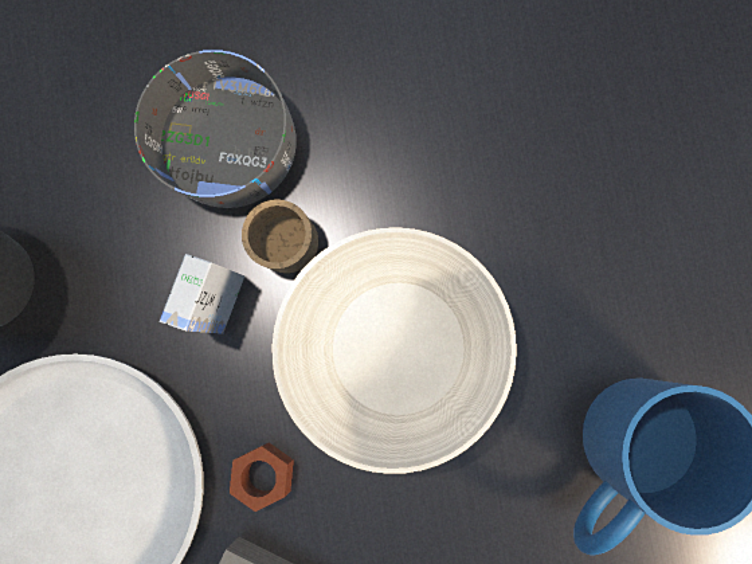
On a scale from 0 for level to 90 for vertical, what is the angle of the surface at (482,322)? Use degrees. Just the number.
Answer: 62
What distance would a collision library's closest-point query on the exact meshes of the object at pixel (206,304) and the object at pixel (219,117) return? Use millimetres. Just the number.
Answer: 37
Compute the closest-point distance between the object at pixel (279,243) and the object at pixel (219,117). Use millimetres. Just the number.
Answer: 11
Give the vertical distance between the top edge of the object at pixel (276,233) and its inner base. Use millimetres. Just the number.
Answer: 26
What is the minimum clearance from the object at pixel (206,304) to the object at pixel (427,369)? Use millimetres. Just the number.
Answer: 40
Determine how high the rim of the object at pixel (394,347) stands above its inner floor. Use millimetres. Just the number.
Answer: 46
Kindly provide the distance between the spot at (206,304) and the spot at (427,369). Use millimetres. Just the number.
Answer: 134
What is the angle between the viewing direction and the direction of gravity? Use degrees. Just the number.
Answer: 8
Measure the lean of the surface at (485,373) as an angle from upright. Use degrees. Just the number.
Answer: 28
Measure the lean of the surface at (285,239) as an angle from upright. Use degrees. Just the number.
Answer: 90
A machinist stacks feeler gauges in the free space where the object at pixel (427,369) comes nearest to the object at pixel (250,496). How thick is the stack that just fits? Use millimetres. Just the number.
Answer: 39
